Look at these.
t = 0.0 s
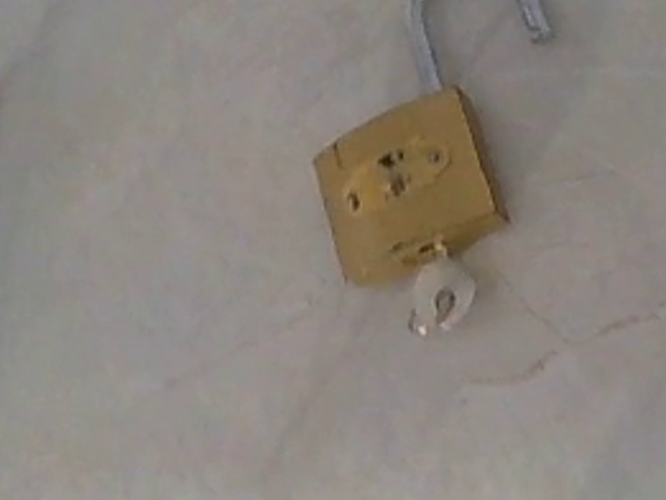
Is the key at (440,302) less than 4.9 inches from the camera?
Nope
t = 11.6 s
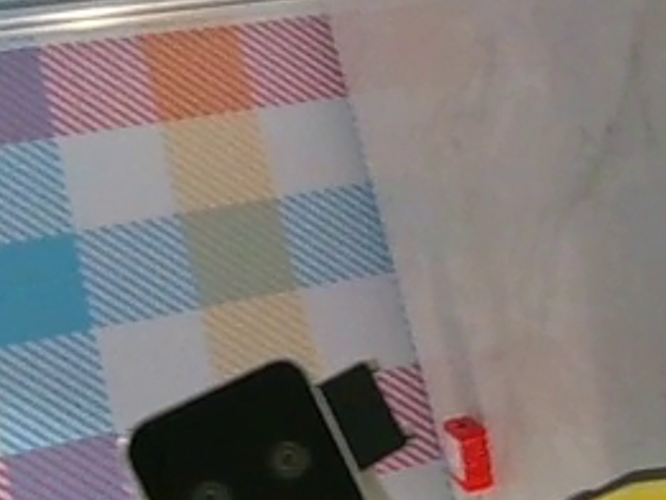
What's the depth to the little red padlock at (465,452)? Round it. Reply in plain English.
Estimated at 27 inches.
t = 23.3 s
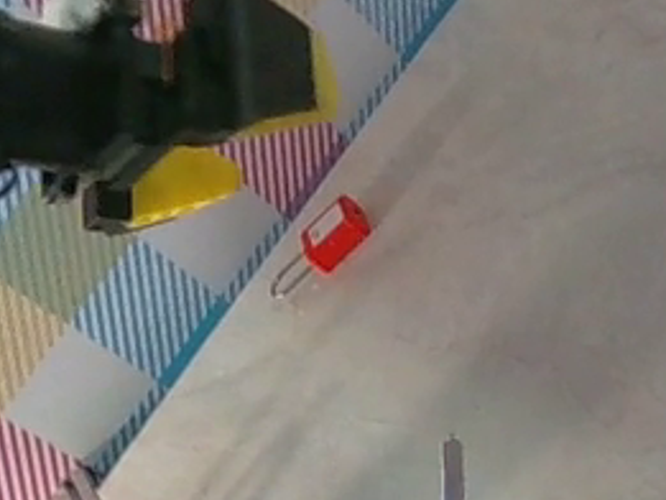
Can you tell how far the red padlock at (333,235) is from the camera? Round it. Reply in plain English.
Approximately 27 inches.
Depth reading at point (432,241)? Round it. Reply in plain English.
It's about 25 inches away.
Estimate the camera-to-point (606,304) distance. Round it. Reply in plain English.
19 inches or so.
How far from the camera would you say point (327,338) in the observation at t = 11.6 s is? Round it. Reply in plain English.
Somewhere near 35 inches.
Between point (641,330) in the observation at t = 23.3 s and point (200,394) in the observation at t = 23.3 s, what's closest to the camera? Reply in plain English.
Closer: point (641,330) in the observation at t = 23.3 s
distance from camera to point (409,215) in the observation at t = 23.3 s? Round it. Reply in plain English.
Point (409,215) in the observation at t = 23.3 s sits about 26 inches away.
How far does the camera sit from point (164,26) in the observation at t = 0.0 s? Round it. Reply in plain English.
It's roughly 14 inches from the lens.
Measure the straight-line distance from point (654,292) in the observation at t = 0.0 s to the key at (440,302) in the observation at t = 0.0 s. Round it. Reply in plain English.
Close to 2 inches.
